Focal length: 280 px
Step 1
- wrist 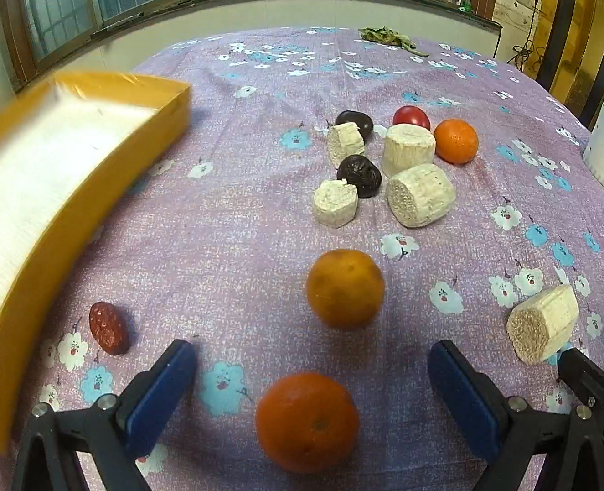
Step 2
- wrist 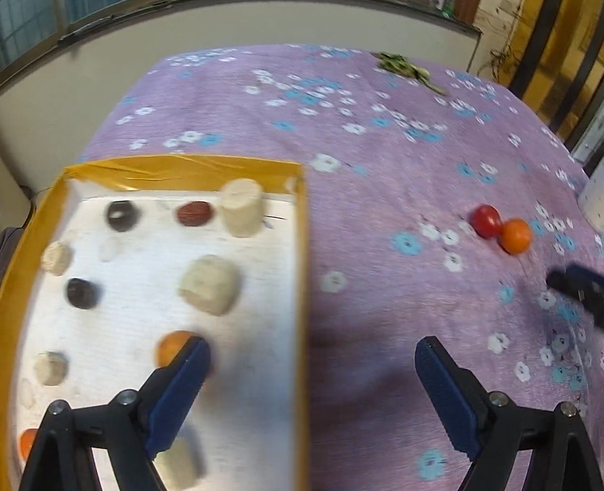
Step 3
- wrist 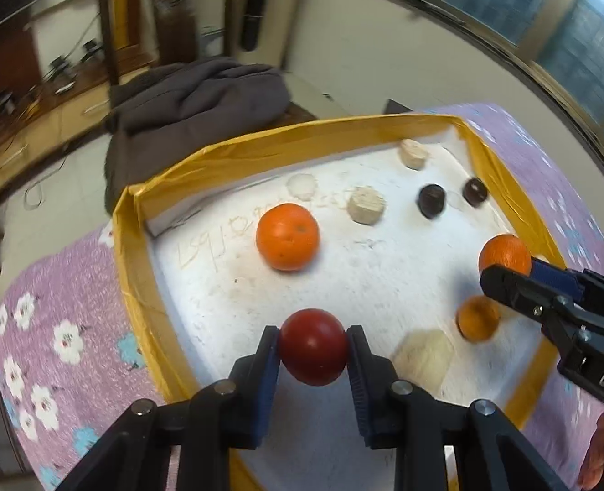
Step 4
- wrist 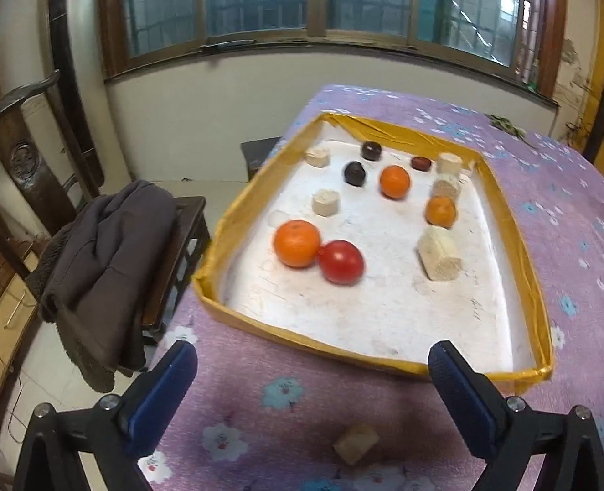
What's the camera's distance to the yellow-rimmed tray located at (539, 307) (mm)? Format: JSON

{"answer_mm": 137}

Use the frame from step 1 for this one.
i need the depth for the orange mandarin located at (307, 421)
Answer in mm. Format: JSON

{"answer_mm": 69}

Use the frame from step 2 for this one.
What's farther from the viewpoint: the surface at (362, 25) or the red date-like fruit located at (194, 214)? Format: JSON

{"answer": "surface at (362, 25)"}

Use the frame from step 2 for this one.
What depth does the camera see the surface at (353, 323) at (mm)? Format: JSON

{"answer_mm": 177}

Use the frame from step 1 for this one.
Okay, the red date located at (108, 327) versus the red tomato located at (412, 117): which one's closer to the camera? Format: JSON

{"answer": "red date"}

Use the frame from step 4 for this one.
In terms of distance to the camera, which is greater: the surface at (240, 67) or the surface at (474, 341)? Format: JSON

{"answer": "surface at (240, 67)"}

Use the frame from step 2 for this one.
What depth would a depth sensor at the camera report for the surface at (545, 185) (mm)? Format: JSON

{"answer_mm": 297}

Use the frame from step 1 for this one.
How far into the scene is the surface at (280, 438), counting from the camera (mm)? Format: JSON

{"answer_mm": 67}

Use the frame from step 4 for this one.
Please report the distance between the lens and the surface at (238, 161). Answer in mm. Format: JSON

{"answer_mm": 1587}

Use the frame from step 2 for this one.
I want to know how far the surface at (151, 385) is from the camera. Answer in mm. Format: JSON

{"answer_mm": 71}

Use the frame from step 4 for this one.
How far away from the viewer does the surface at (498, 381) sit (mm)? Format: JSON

{"answer_mm": 109}

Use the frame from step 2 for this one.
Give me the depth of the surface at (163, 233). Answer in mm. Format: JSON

{"answer_mm": 202}

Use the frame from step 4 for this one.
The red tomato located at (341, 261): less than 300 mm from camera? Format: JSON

{"answer": true}

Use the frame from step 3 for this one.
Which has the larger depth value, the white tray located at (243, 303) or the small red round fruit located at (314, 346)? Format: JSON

{"answer": "white tray"}

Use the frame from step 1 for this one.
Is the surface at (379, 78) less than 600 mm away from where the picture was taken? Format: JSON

{"answer": true}

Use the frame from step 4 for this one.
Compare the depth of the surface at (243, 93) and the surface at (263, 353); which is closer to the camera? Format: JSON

{"answer": "surface at (263, 353)"}

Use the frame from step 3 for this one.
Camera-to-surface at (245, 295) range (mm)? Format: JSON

{"answer_mm": 144}

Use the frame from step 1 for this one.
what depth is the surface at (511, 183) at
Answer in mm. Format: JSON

{"answer_mm": 173}

